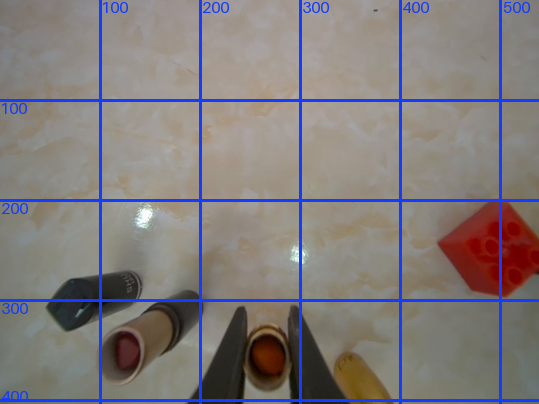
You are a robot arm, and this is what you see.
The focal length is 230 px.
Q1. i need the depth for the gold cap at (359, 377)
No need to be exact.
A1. 11 cm

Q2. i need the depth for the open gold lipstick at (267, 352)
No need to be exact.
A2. 8 cm

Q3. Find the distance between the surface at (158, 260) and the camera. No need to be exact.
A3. 14 cm

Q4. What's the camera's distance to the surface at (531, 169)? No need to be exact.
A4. 15 cm

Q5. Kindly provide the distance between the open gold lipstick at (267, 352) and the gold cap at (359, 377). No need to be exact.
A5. 6 cm

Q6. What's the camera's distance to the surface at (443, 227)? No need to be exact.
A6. 15 cm

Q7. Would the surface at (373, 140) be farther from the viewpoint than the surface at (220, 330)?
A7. Yep

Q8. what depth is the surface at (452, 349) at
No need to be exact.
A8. 13 cm

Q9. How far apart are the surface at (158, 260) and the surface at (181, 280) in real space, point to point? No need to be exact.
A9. 2 cm

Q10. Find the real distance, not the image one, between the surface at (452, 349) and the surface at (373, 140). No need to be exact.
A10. 12 cm

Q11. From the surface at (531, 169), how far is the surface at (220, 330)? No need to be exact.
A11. 23 cm

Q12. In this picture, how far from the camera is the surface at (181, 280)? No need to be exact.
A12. 14 cm

